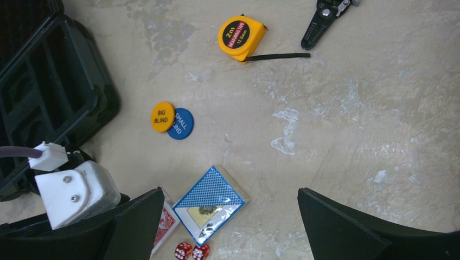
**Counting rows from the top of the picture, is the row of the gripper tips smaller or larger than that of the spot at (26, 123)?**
larger

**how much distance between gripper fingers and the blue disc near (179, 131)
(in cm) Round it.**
23 cm

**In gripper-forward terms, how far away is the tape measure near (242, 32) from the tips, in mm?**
242 mm

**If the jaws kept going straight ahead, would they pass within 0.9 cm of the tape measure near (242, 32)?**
no

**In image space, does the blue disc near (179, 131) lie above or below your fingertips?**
above

